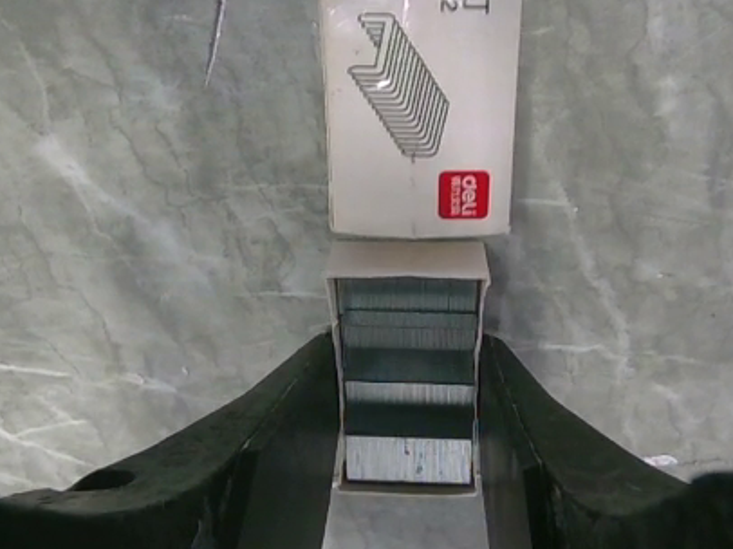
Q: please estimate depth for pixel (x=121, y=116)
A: approximately 5.3 inches
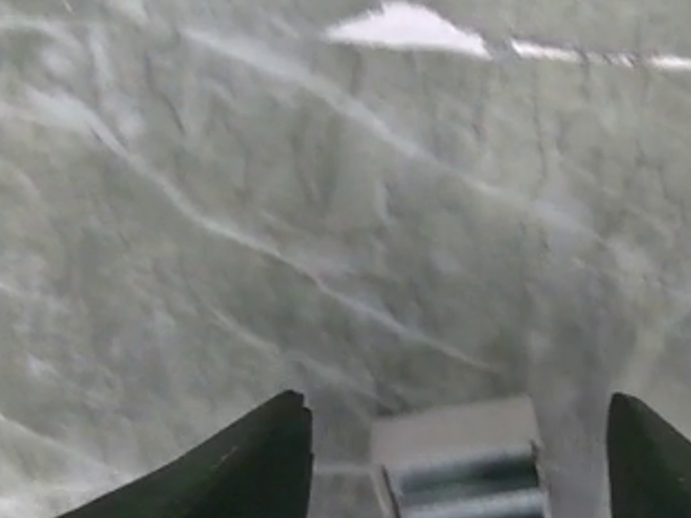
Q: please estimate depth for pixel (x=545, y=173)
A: approximately 5.5 inches
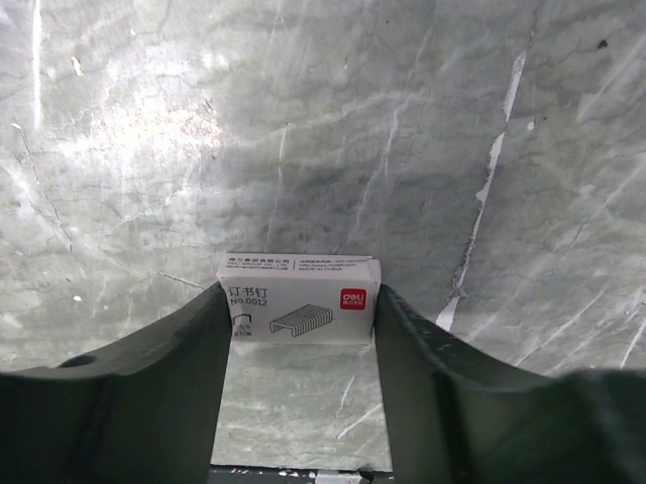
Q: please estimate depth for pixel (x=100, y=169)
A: approximately 5.0 inches
